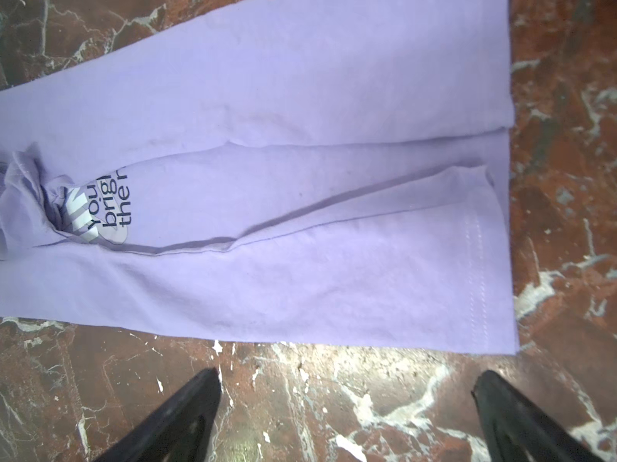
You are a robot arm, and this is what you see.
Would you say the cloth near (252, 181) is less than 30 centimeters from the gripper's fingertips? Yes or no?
yes
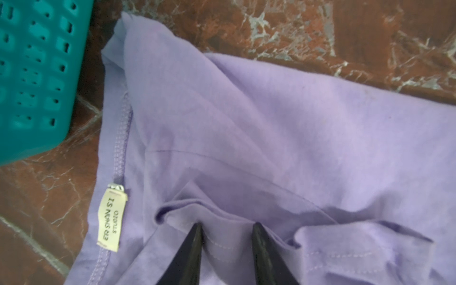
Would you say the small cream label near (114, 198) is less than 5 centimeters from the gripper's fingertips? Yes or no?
no
